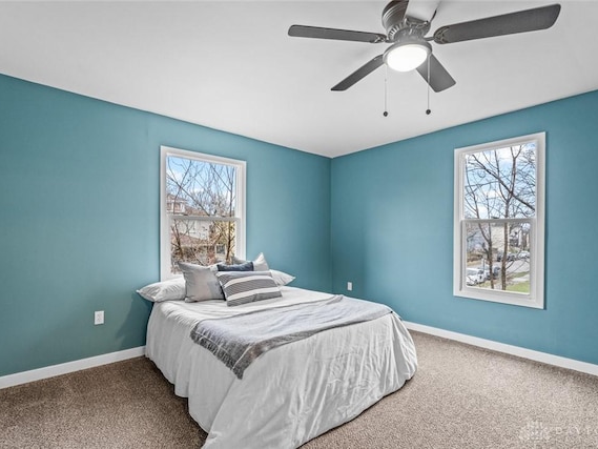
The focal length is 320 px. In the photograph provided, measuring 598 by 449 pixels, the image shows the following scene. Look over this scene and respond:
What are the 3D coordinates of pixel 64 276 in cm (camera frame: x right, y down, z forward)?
(-202, 44, 276)

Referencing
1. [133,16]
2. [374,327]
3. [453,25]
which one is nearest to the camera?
[453,25]

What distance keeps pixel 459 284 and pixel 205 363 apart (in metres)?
2.94

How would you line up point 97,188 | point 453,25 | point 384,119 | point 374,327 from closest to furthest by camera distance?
point 453,25
point 374,327
point 97,188
point 384,119

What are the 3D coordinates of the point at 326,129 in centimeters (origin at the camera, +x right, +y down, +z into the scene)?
(33, -113, 383)

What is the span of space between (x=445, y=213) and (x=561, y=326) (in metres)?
1.53

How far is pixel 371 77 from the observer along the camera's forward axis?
2.58 metres

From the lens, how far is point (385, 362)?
2.44 metres

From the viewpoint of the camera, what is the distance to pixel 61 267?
2752mm

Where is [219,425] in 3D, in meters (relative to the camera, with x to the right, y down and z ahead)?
(-0.43, 1.07, 1.71)

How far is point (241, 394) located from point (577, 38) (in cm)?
299

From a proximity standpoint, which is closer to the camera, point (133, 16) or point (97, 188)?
point (133, 16)

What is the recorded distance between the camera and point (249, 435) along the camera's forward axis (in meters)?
1.68

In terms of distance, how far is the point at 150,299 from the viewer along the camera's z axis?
9.76ft

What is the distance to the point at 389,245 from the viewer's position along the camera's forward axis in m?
4.35

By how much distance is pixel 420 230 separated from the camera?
4.03 meters

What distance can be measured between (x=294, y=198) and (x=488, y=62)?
9.29 ft

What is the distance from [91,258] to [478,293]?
154 inches

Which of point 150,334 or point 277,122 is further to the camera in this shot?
point 277,122

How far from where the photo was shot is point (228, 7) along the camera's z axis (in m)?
1.81

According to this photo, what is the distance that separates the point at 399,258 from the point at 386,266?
0.24 meters

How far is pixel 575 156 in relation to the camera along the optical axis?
9.50 feet
